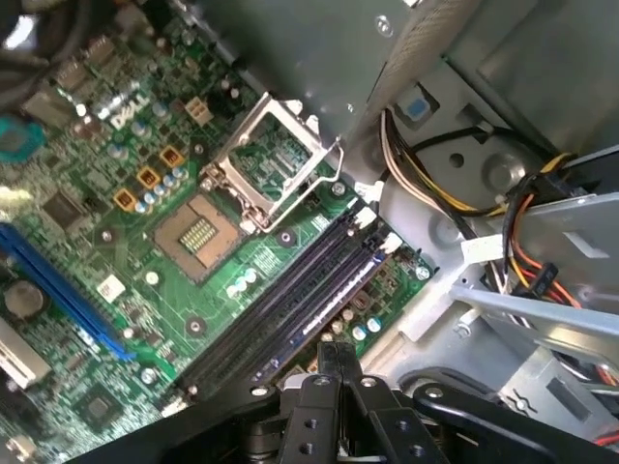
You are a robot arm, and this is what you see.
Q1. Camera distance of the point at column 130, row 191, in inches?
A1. 8.8 in

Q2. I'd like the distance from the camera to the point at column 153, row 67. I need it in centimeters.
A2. 22.2 cm

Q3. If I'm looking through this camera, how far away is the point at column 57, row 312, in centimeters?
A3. 22.1 cm

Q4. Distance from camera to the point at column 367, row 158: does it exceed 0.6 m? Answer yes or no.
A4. No

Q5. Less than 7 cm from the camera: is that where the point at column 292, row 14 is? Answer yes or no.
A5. No

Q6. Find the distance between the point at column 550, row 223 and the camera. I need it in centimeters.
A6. 18.6 cm

